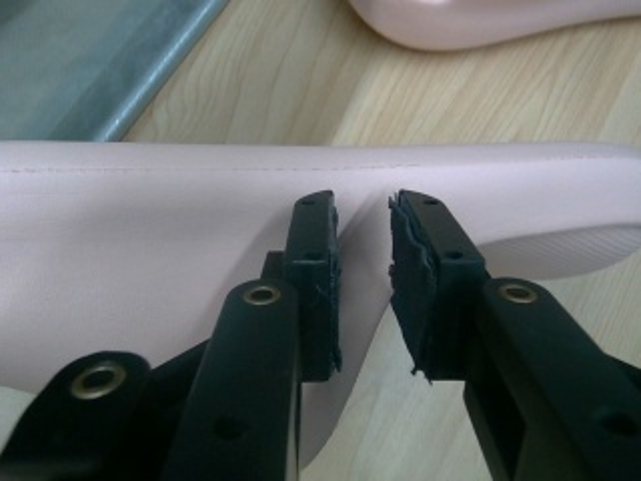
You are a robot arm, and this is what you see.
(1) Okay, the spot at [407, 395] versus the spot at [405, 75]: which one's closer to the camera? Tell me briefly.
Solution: The spot at [407, 395] sits closer.
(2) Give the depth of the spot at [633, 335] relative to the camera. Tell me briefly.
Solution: Approximately 0.208 meters.
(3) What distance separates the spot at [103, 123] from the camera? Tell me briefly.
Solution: Roughly 0.209 meters from the viewpoint.
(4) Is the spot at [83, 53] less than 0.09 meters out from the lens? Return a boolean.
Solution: False
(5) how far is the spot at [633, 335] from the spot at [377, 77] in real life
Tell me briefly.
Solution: 0.183 meters or so.
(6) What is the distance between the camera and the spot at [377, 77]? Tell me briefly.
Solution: Its depth is about 0.226 meters.
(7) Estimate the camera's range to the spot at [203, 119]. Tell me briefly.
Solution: Roughly 0.214 meters.
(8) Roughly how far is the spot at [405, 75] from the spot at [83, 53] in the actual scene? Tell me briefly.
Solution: Best guess: 0.161 meters.
